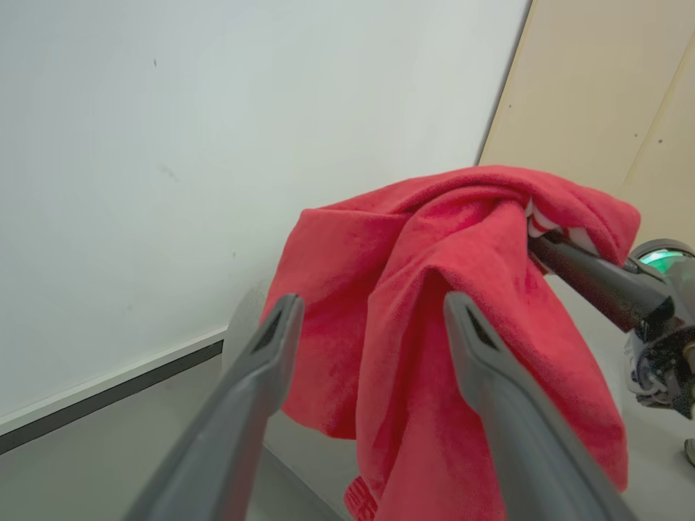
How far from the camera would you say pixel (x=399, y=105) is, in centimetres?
99.5

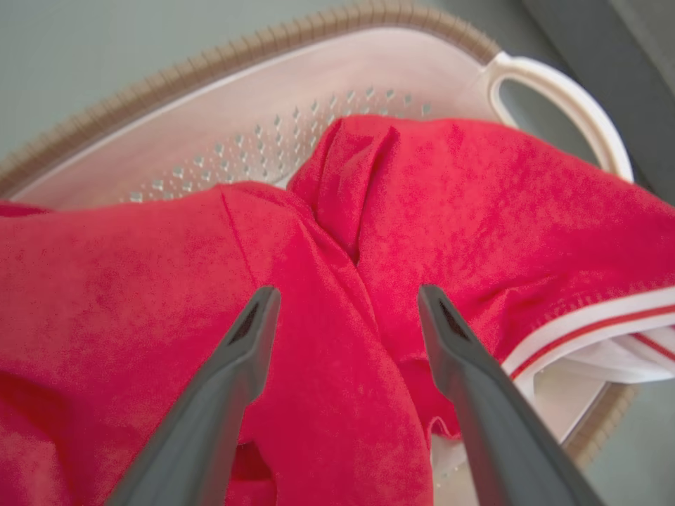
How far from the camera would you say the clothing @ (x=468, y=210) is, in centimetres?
16.1

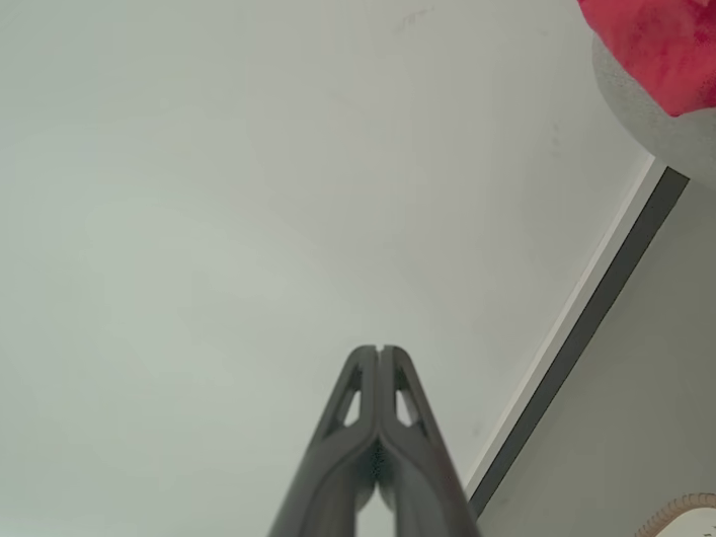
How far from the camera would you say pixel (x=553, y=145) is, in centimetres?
63.7

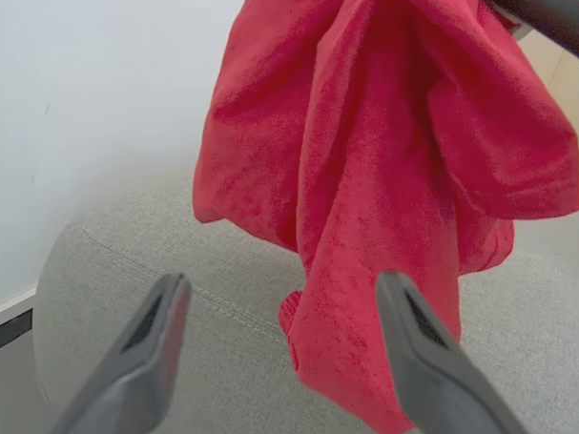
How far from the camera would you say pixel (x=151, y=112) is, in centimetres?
80.8

